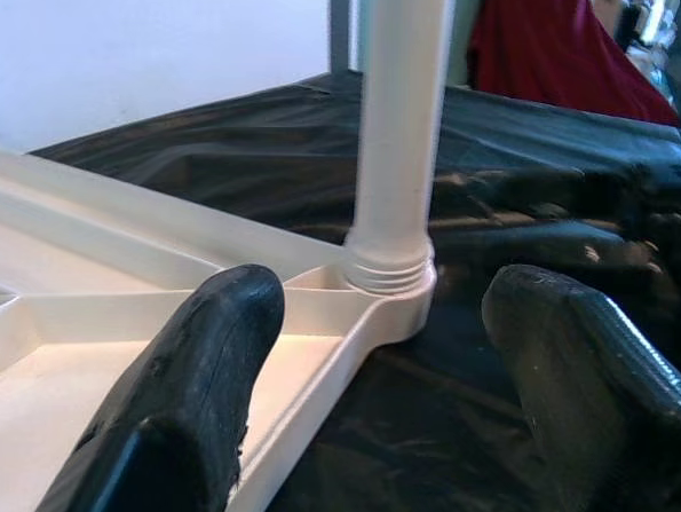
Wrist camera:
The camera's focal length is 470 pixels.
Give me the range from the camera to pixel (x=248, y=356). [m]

0.078 m

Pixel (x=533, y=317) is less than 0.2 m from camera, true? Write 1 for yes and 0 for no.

1

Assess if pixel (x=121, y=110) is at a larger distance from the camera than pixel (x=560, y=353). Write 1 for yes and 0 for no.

1

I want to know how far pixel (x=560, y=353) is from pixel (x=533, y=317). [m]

0.010 m

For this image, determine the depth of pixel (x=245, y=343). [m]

0.077 m

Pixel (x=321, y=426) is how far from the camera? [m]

0.199 m

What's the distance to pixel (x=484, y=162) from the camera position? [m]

0.476 m

